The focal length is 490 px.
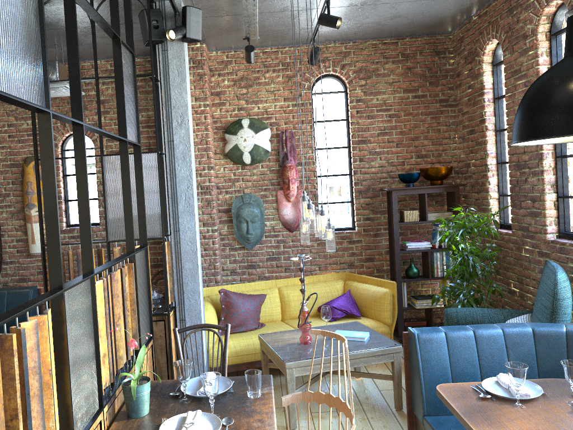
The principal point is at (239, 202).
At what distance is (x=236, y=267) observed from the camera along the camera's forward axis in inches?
219

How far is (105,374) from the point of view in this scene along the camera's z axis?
2.31 metres

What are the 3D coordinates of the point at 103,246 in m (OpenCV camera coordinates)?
(-1.54, 0.50, 5.61)

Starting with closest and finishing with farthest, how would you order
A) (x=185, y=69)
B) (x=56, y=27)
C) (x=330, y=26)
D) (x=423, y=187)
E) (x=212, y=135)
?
(x=330, y=26)
(x=185, y=69)
(x=56, y=27)
(x=423, y=187)
(x=212, y=135)

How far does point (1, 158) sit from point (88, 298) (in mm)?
4156

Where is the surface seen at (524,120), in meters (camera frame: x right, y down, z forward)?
(1.04, -0.30, 1.81)

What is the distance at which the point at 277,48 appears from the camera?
5475 millimetres

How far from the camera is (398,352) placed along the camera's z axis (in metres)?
3.73

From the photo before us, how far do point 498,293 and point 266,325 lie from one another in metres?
2.24

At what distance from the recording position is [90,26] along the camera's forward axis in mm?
4475

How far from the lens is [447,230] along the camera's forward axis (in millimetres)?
4660

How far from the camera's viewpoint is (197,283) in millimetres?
4052

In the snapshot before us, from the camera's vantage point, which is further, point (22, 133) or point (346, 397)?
point (22, 133)

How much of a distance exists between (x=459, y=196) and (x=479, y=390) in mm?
2992

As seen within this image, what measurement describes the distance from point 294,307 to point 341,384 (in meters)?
1.01

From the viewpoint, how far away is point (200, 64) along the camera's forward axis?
516 cm

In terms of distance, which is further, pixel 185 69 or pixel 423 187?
pixel 423 187

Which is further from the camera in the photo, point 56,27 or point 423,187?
point 423,187

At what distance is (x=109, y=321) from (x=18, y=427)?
97cm

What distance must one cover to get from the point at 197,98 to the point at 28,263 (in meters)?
2.70

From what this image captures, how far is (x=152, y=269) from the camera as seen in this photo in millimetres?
5593

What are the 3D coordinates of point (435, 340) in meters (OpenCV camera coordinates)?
(1.18, 0.83, 2.96)

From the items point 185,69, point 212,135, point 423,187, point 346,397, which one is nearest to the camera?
point 346,397
